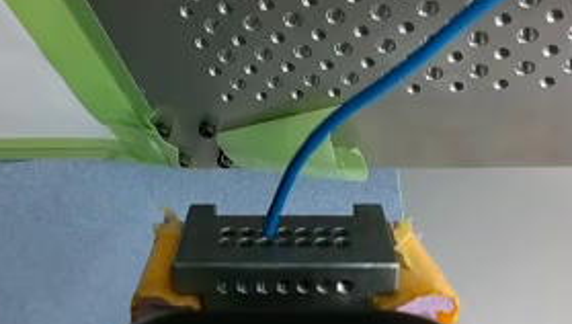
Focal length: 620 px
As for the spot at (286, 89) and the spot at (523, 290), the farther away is the spot at (523, 290).
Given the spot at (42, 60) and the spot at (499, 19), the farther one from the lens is the spot at (42, 60).
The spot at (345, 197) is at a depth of 41 cm.
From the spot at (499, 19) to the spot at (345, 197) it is 17 cm.
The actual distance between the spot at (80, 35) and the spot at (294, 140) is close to 13 cm.
